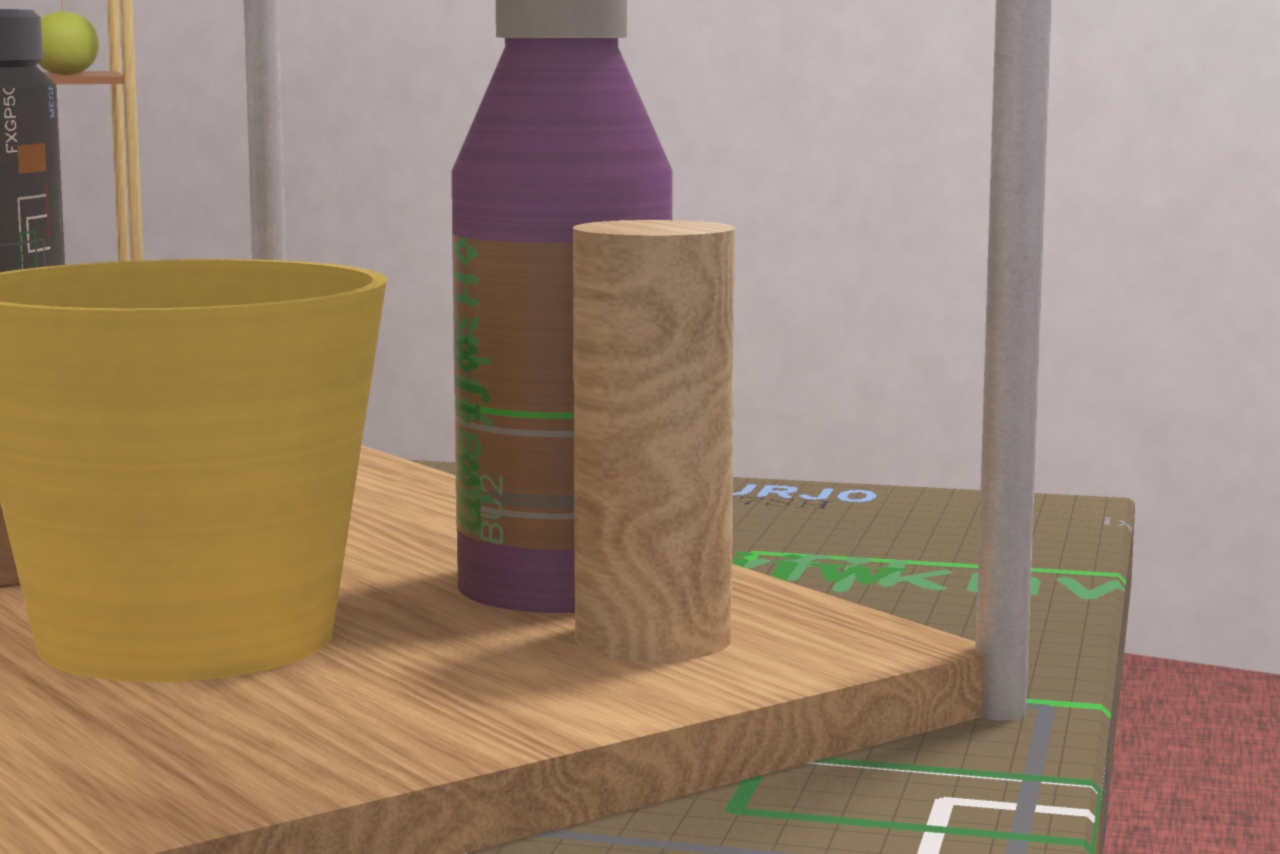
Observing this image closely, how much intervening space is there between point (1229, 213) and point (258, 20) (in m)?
2.044

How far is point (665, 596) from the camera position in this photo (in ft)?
1.479

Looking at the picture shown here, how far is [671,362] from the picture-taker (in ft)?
1.450

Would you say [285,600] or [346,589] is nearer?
[285,600]

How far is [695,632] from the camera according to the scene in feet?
1.492

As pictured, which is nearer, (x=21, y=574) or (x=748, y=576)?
(x=21, y=574)

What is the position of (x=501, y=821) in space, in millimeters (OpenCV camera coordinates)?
(-25, 71, 390)

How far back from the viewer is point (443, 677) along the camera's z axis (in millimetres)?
442

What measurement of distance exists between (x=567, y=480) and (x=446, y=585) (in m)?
0.050

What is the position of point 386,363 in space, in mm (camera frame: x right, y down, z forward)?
(-376, -94, 3189)

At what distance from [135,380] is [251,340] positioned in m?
0.023

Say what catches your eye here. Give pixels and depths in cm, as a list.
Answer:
- cylinder (653, 437): 44.4 cm
- bottle (516, 283): 47.8 cm

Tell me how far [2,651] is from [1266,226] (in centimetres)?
228.4

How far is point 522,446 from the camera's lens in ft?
1.590

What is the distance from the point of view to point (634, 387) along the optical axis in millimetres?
443

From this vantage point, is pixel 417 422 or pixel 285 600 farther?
pixel 417 422

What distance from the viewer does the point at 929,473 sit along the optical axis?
2.805 m

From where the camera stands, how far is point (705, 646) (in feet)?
1.499
